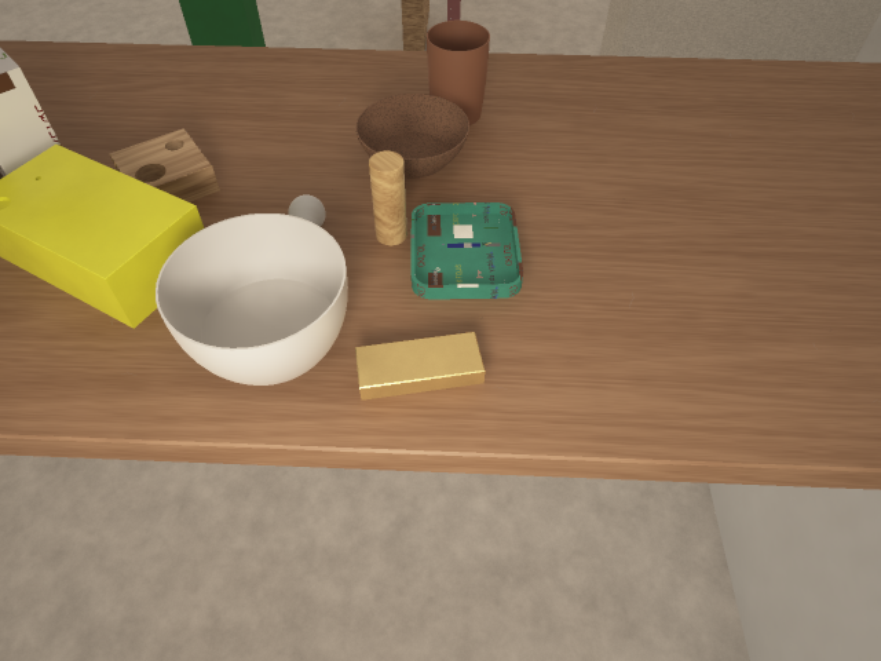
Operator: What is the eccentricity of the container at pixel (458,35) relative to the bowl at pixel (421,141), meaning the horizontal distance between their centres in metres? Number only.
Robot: 0.090
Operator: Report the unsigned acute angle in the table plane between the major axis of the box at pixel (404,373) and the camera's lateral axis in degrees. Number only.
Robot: 10
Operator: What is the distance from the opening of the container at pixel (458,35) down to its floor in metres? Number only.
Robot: 0.084
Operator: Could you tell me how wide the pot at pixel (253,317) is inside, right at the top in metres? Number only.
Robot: 0.129
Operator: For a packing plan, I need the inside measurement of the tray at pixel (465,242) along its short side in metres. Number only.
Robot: 0.086
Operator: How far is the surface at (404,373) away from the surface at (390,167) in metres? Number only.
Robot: 0.168
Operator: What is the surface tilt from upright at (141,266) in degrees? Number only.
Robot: 0
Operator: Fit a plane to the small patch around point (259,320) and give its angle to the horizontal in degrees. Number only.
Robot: 0
